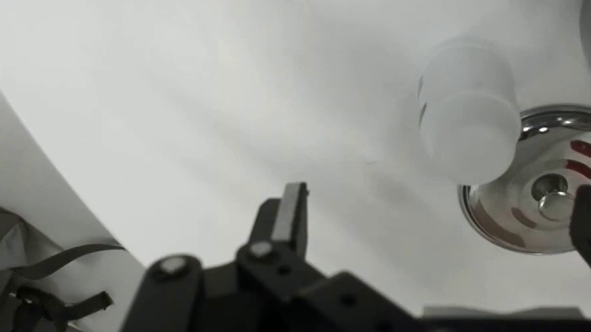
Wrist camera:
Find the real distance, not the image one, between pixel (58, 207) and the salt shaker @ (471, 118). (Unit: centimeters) 52.8 cm
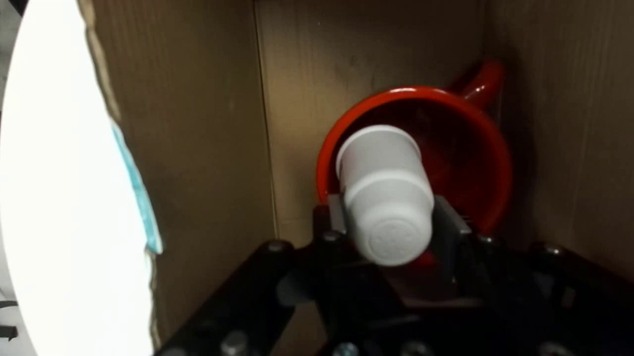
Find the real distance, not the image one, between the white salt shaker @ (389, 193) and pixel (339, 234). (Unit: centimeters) 2.8 cm
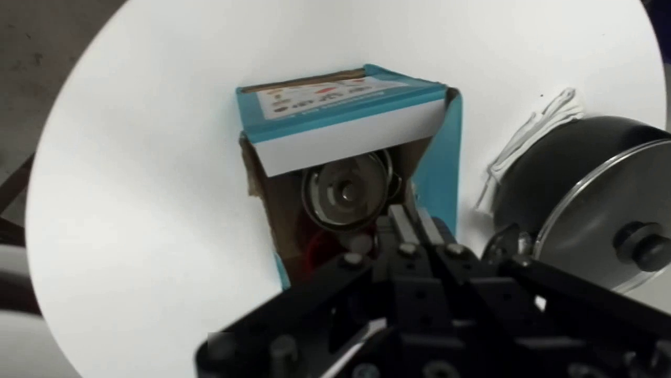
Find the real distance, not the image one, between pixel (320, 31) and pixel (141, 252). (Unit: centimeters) 32.2 cm
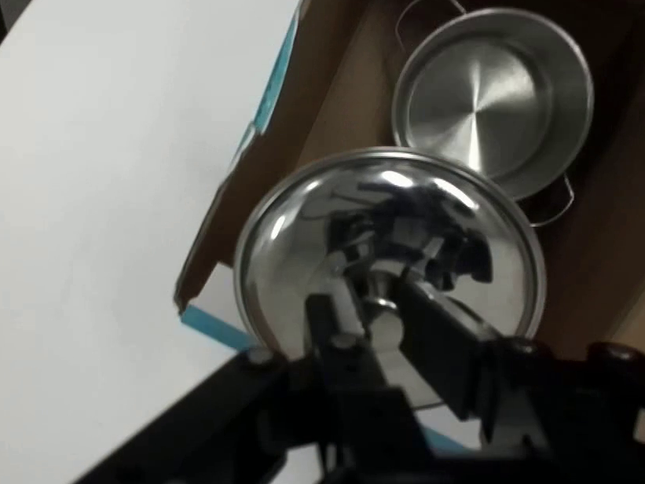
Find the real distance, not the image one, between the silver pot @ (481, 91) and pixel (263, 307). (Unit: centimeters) 19.5 cm
